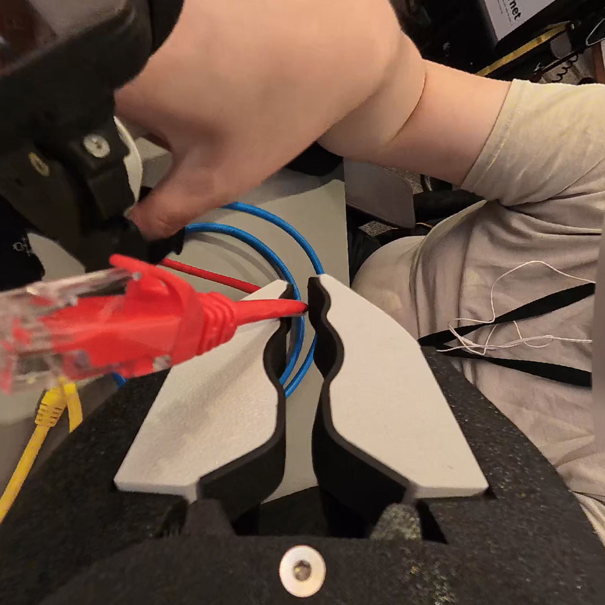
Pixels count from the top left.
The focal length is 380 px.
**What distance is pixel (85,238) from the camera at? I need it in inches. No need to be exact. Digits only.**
4

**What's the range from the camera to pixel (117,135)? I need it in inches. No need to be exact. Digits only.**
4

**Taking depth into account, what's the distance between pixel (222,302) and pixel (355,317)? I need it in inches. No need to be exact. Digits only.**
2

